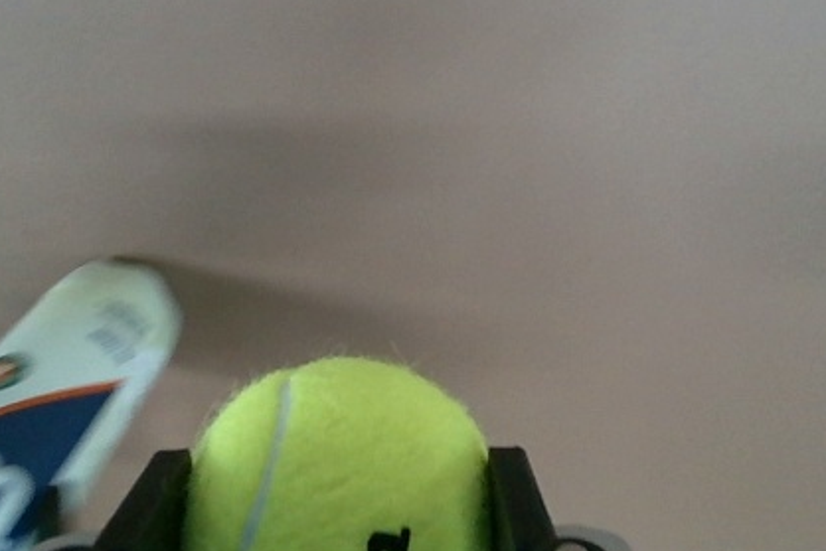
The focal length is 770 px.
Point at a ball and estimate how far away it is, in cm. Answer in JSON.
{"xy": [338, 510], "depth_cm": 12.3}
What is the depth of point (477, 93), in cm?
36.3
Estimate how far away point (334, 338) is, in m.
0.432
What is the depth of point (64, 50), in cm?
38.6
